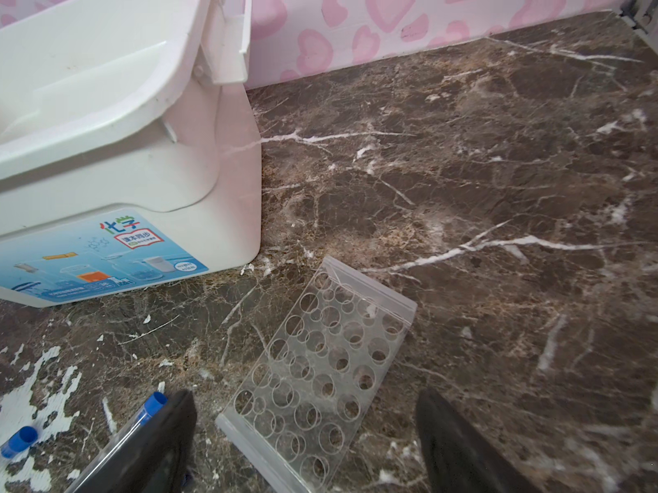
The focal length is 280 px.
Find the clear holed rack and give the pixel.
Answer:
[321, 354]

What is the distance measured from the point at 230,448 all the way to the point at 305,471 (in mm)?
59

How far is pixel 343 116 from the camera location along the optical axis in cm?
35.3

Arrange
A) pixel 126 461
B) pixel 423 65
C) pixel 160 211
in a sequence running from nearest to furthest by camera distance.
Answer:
pixel 126 461 < pixel 160 211 < pixel 423 65

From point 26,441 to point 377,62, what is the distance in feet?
1.79

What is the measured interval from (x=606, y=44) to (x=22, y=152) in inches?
20.31

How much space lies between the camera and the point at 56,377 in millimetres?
243

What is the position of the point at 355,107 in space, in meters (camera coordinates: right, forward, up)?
(0.032, 0.357, 0.166)

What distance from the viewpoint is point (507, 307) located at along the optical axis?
215mm

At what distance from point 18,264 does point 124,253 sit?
85 millimetres

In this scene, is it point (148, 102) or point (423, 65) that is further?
point (423, 65)

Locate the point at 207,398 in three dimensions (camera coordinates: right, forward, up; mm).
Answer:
(-99, 214, -116)

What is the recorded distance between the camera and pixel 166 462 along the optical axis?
0.07 m

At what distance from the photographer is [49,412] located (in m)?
0.23

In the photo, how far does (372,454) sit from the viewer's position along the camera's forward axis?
0.18m

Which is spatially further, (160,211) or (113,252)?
(113,252)

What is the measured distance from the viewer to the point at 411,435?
0.18m

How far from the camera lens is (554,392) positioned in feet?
0.61
